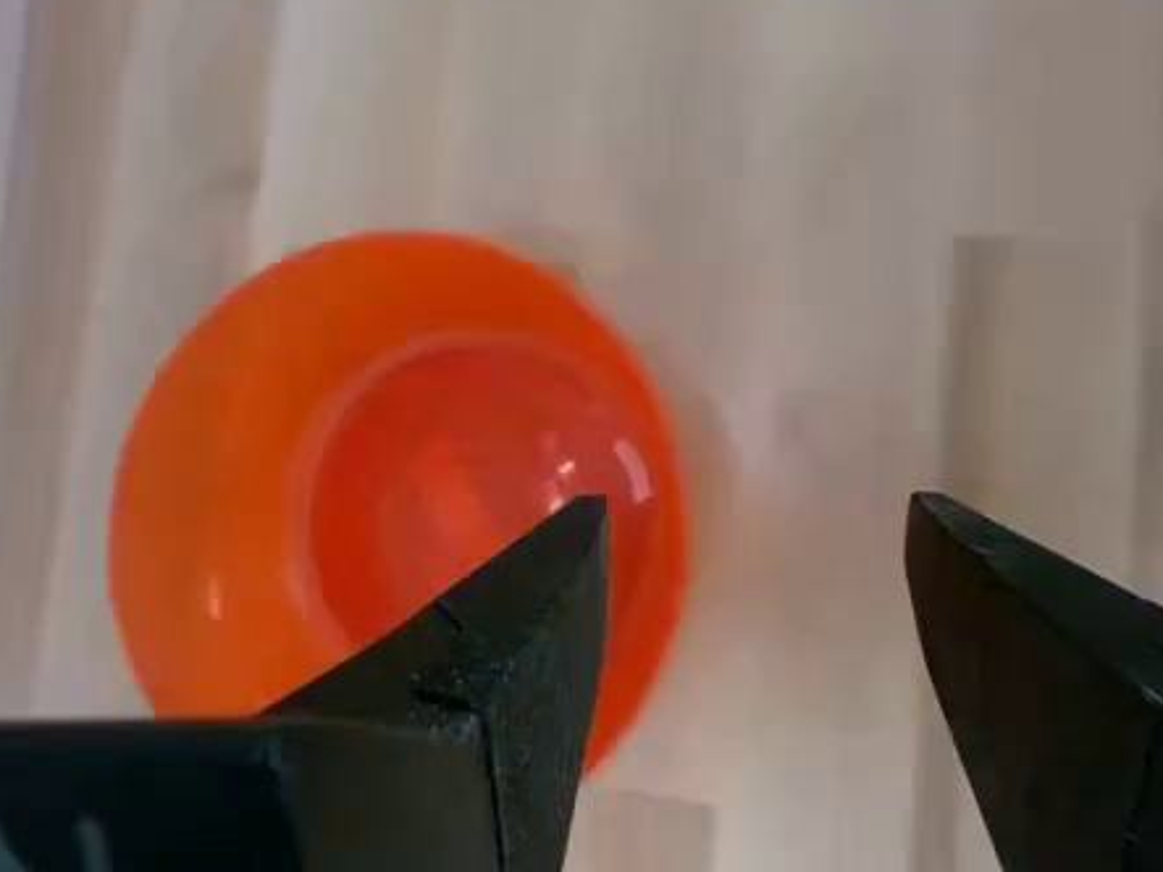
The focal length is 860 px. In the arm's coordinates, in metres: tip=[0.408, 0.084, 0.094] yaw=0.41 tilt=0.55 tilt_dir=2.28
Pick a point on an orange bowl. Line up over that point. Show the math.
Orange bowl: at (387, 495)
Where the gripper would land: (809, 541)
Error right in the picture ~ -0.102 m
Error up in the picture ~ 0.011 m
Picture right, in the arm's axes = (cos(yaw), sin(yaw)) = (cos(0.41), sin(0.41)) = (0.917, 0.399)
Picture up, in the arm's axes = (-sin(yaw), cos(yaw)) = (-0.399, 0.917)
Move = error right * picture right + error up * picture up = -0.102 * (0.917, 0.399) + 0.011 * (-0.399, 0.917) = (-0.098, -0.031) m
Goal = tip + move = (0.408, 0.084) + (-0.098, -0.031) = (0.310, 0.053) m
Length of the move = sqrt((-0.098)**2 + (-0.031)**2) = 0.103 m
Lined up before moving (within 0.02 m)? 0.103 >= 0.02, so no
